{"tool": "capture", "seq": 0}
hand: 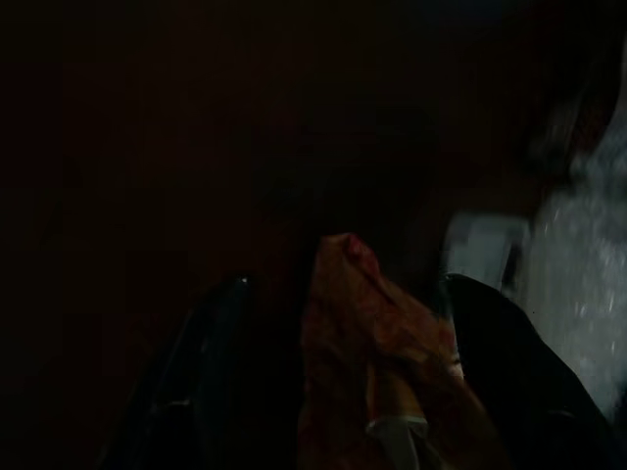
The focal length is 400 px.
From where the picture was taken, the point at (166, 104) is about 94mm away.
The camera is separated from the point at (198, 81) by 96mm.
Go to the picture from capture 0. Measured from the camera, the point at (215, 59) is 97mm away.
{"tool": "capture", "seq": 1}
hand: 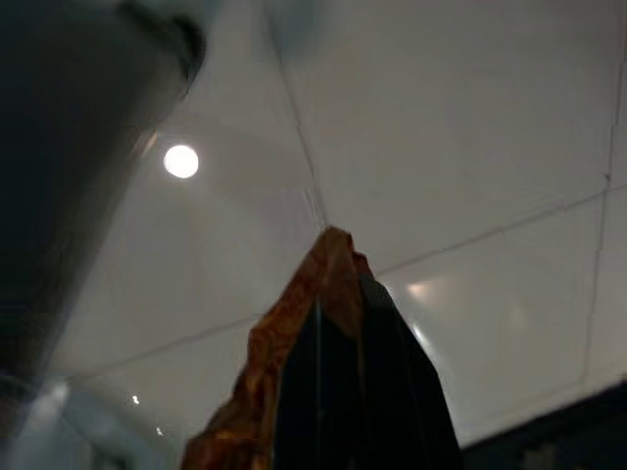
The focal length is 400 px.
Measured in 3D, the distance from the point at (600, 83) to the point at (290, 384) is 1042mm.
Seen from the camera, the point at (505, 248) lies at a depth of 898mm.
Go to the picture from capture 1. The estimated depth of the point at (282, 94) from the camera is 633mm.
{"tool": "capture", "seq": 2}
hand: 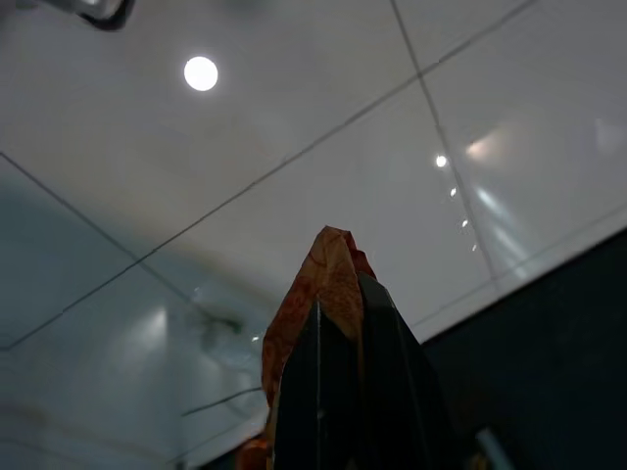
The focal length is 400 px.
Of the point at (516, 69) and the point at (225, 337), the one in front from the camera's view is the point at (516, 69).
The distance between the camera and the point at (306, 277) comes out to 134mm.
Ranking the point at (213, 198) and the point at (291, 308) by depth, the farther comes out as the point at (213, 198).
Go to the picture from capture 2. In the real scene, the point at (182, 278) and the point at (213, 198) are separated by 213mm, point to point.
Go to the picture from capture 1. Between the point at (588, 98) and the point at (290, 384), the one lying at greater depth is the point at (588, 98).
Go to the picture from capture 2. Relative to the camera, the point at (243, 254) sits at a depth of 904mm.
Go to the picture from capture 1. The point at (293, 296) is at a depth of 132mm.
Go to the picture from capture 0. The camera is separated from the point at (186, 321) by 84mm.
